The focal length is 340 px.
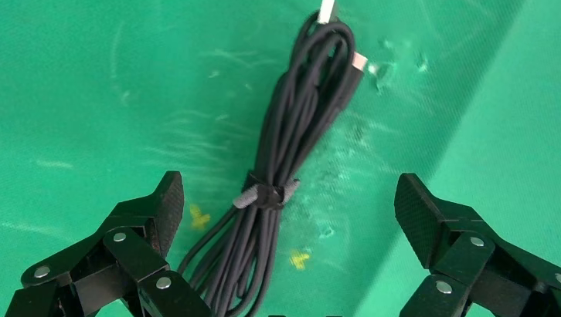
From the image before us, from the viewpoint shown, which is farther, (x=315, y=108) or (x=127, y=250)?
(x=315, y=108)

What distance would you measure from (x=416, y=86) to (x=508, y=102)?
0.05 metres

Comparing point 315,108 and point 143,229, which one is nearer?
point 143,229

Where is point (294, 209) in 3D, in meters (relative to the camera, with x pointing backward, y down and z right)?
(-0.200, 0.030, 0.008)

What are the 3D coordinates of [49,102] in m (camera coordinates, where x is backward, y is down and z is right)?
(-0.184, -0.032, -0.130)

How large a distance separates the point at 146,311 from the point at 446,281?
78 millimetres

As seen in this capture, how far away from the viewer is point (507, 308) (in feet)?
0.33

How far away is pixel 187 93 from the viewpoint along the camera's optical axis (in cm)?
18.6

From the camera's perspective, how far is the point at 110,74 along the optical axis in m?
0.18

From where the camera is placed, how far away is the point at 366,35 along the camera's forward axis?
0.18 metres

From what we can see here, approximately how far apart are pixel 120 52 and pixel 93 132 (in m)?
0.05

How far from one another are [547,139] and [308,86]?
14.7 centimetres

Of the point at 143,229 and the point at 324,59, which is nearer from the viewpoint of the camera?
the point at 143,229

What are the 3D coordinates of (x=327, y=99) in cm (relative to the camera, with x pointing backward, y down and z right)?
(-16.9, -2.9, 2.3)

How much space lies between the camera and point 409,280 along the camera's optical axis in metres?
0.21

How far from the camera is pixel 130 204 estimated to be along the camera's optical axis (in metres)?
0.12

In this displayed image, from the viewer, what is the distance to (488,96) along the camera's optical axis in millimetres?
190

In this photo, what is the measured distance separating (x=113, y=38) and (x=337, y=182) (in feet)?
0.48

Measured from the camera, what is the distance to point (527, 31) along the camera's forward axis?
0.18 metres

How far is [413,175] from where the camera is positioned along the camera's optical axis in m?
0.15

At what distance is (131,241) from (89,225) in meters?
0.12
